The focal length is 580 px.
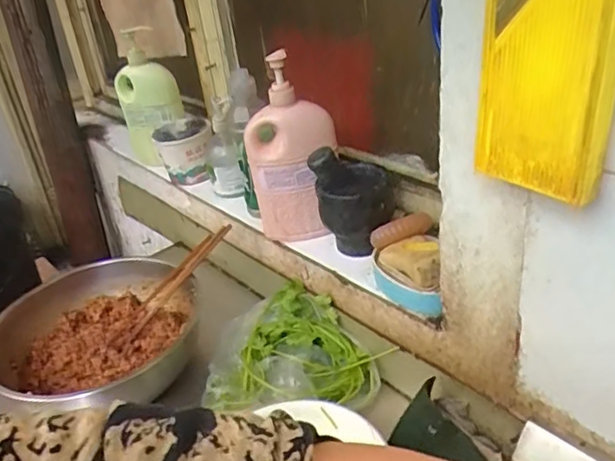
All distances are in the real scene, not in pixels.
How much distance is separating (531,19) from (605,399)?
1.102ft

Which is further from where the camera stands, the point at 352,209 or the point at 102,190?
the point at 102,190

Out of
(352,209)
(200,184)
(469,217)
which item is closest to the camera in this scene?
(469,217)

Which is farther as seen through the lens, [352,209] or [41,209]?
[41,209]

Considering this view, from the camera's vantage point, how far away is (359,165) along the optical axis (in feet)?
2.77

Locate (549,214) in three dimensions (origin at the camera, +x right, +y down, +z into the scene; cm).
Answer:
(20.8, -1.4, 50.0)

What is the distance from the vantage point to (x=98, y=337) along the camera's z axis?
0.90 m

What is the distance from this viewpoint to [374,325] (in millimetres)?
779

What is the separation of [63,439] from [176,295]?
2.304ft

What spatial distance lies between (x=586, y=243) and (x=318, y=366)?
16.32 inches

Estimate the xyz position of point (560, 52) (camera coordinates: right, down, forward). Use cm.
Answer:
(17.8, -12.5, 41.0)

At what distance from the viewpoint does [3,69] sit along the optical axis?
75.30 inches

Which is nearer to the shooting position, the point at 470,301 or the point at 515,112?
the point at 515,112

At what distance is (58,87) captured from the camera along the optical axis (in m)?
1.25

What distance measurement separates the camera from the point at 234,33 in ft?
3.70

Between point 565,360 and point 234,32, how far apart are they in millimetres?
870

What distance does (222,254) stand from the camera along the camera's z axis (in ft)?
3.39

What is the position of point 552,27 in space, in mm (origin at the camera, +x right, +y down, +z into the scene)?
(172, -143, 409)

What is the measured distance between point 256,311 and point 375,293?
0.20 m

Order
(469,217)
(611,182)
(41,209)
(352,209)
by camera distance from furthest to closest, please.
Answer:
1. (41,209)
2. (352,209)
3. (469,217)
4. (611,182)

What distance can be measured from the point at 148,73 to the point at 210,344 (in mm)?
516

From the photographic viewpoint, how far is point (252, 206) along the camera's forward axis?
96.6cm

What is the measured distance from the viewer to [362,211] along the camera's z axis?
750 millimetres
